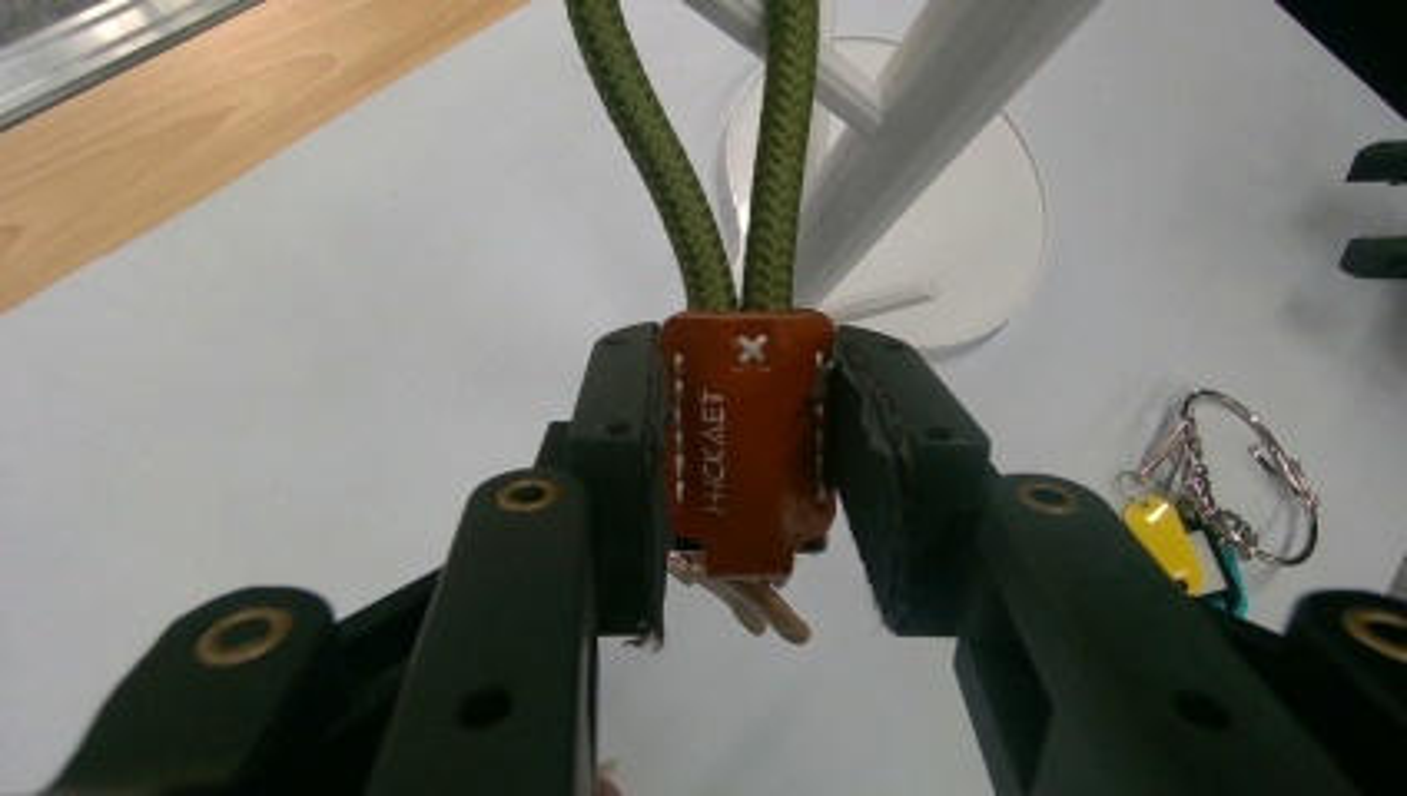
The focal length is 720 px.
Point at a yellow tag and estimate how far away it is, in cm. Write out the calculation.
Position in the image: (1149, 515)
Edge pixels: (1138, 500), (1199, 582)
Size in the image = sqrt((1199 - 1138)**2 + (582 - 500)**2) = 102 px
Actual size ~ 4.4 cm
Distance from the camera = focal length * actual size / size in the image = 720 * 4.4 / 102 = 31.1 cm
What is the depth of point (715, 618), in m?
0.283
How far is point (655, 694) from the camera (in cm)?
27.1
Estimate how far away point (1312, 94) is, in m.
0.455
